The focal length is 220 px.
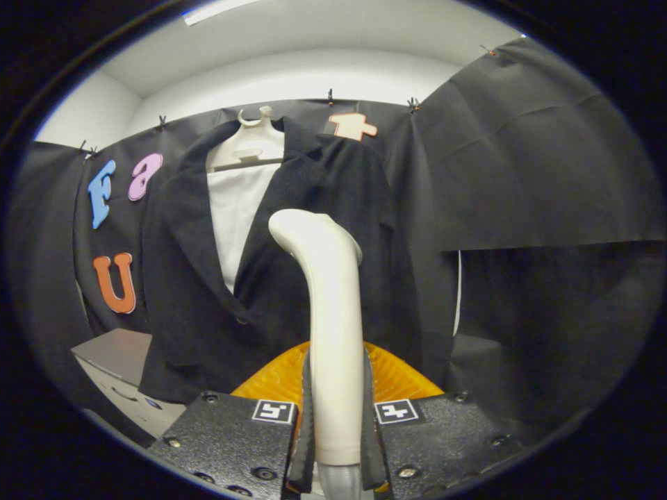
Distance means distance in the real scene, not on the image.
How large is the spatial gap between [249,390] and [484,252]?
2.535ft

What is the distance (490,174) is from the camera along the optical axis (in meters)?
0.478

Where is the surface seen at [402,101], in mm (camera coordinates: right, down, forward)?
(331, -844, 823)

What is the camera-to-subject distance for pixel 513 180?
0.403 meters

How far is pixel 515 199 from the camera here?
409 mm

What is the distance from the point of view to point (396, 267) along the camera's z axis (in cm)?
28.1

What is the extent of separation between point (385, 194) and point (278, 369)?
0.881 ft

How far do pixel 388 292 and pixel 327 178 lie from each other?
0.186 metres

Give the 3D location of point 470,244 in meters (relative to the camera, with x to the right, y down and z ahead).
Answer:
(0.418, -0.020, 0.596)

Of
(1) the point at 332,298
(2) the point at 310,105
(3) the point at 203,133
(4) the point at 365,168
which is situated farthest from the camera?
(2) the point at 310,105

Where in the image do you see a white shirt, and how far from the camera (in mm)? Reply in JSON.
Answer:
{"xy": [235, 215], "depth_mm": 276}

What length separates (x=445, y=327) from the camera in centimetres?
74.6

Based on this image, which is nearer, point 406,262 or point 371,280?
point 371,280

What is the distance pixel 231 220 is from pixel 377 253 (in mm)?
196

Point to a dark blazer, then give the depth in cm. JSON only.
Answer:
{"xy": [273, 285], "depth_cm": 25.7}

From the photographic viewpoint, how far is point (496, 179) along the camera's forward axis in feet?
1.504

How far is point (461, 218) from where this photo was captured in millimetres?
627

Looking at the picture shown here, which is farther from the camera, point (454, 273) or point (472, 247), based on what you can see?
point (454, 273)

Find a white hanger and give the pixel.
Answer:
(249, 142)

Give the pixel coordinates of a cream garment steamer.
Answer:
(326, 292)

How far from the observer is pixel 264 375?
0.297 feet
